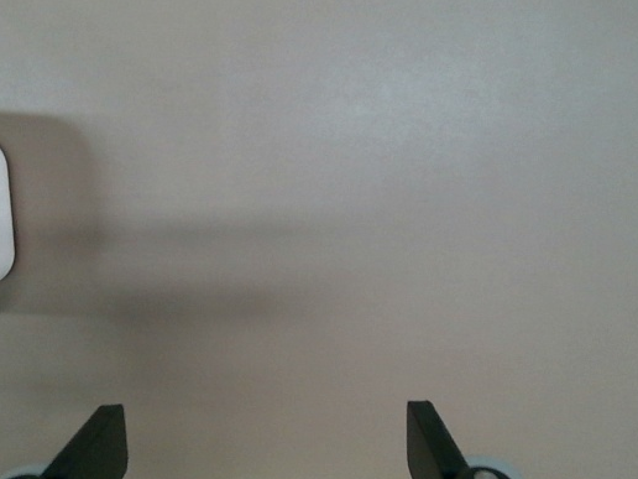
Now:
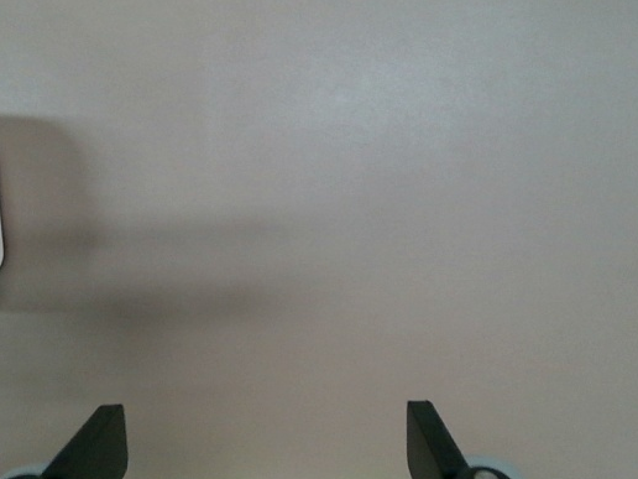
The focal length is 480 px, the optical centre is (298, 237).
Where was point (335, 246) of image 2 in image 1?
[349, 259]
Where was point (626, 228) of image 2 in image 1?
out of view
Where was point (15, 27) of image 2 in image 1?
[34, 28]
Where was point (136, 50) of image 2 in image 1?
[153, 53]
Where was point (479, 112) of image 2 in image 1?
[504, 125]
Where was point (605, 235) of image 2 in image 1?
[634, 259]
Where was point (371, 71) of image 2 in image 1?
[393, 80]
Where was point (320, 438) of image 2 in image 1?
[327, 455]
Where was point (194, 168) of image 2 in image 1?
[208, 175]
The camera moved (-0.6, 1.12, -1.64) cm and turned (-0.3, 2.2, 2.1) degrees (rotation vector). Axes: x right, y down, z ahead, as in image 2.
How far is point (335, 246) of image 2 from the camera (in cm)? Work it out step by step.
Match in image 1: (349, 259)
Lens distortion: small
With the camera's turn undone = (349, 259) rotated by (0.3, -2.2, -2.1) degrees = (331, 255)
Parallax in y = 255 - 246 = 9 px, too small to triangulate
Depth by eye: about 61.4 cm
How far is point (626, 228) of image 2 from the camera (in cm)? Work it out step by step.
Match in image 1: out of view, so can't triangulate
Depth by eye: about 60.5 cm
